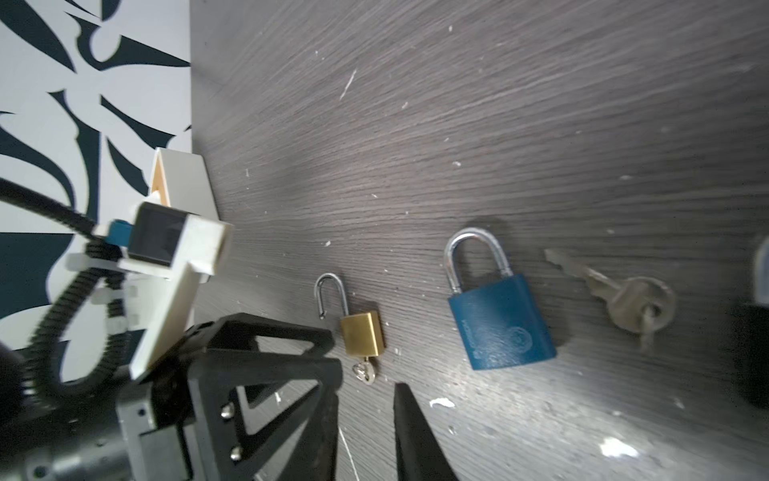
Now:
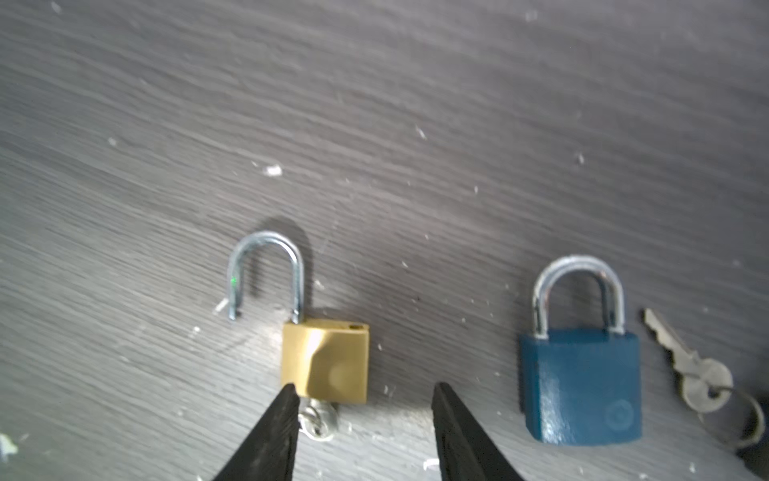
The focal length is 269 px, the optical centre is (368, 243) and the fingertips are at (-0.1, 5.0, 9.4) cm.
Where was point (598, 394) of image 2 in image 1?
[497, 325]
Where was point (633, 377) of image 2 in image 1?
[525, 307]
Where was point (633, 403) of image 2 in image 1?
[528, 328]
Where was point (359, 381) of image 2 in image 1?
[372, 342]
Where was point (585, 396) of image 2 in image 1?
[488, 329]
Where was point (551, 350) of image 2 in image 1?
[457, 299]
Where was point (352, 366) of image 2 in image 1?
[367, 333]
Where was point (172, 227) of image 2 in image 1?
[303, 283]
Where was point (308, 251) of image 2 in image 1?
[345, 277]
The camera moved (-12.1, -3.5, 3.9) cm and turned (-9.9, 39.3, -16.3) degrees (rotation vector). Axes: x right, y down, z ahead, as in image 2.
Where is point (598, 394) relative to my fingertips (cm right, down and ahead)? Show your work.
In image 1: (497, 325)
Lens distortion: small
Without the rotation = (497, 325) rotated by (9.9, -39.3, 16.3) degrees = (284, 277)
Parallax in x = 284 - 598 = -314 px
Pixels from centre = 284 - 368 = -84 px
Depth = (focal length * move right - pixels from centre * move ahead) / parallax = (269 * (-12.1) - (-84) * 3.9) / (-314) = (-3254.9 - (-327.6)) / (-314) = -2927.3 / (-314) = 9.3 cm
Right of the camera ≈ 8.0 cm
Down from the camera ≈ 4.9 cm
From the fingertips = (right, down, depth) - fingertips = (8.0, 4.9, 9.3) - (-0.1, 5.0, 9.4) = (8.1, -0.1, -0.1) cm
Between the fingers? no
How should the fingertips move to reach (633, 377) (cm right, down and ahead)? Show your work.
In image 1: (525, 307)
Lens distortion: small
Without the rotation = (525, 307) rotated by (9.9, -39.3, 16.3) degrees = (311, 265)
Parallax in x = 311 - 633 = -322 px
Pixels from centre = 311 - 368 = -57 px
Depth = (focal length * move right - pixels from centre * move ahead) / parallax = (269 * (-12.1) - (-57) * 3.9) / (-322) = (-3254.9 - (-222.3)) / (-322) = -3032.6 / (-322) = 9.4 cm
Right of the camera ≈ 9.3 cm
Down from the camera ≈ 4.4 cm
From the fingertips = (right, down, depth) - fingertips = (9.3, 4.4, 9.4) - (-0.1, 5.0, 9.4) = (9.4, -0.6, 0.0) cm
Between the fingers? no
